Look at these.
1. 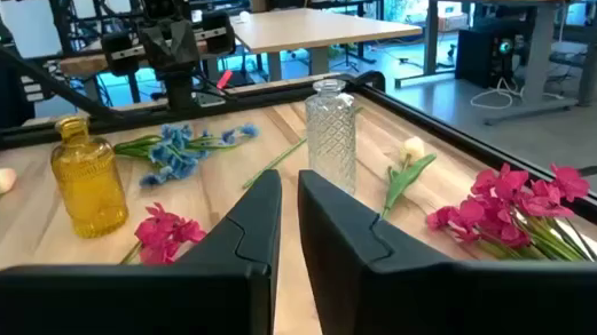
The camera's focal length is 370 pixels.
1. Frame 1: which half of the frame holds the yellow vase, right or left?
left
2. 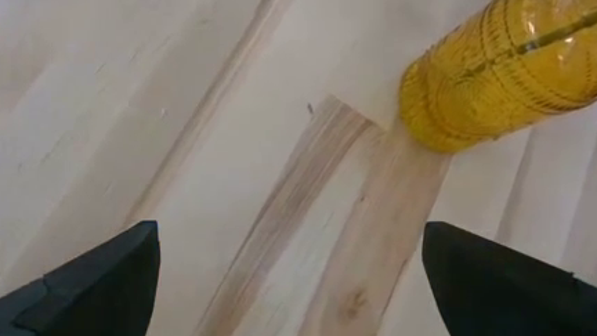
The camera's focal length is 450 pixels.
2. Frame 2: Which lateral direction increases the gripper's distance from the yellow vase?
left
